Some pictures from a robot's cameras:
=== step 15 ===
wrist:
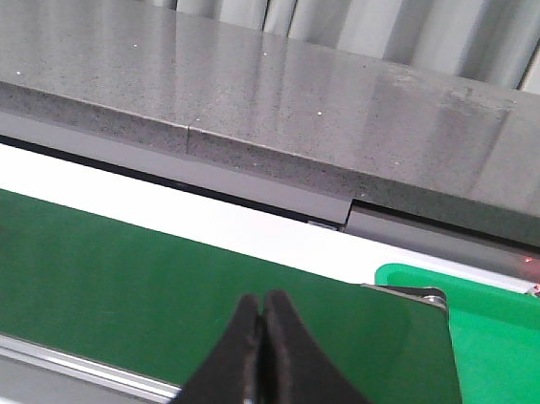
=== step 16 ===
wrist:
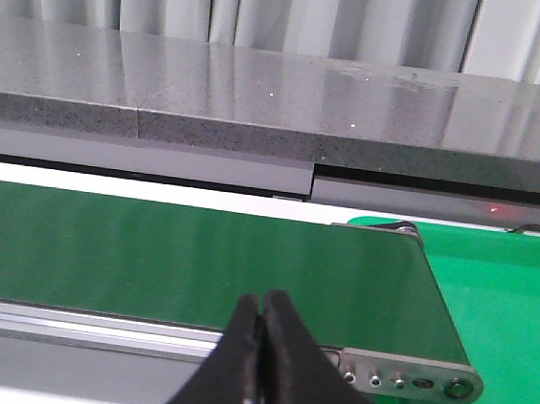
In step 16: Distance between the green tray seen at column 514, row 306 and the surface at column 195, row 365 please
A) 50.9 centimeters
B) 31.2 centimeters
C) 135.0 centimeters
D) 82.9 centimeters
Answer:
B
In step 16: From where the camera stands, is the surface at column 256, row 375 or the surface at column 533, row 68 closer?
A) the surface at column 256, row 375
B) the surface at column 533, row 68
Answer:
A
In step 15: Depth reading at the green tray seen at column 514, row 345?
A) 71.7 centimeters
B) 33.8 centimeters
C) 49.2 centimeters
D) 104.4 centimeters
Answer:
C
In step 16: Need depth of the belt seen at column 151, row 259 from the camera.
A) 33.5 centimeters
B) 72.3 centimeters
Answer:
A
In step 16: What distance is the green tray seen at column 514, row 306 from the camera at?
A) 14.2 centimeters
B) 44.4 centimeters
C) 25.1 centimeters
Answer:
B
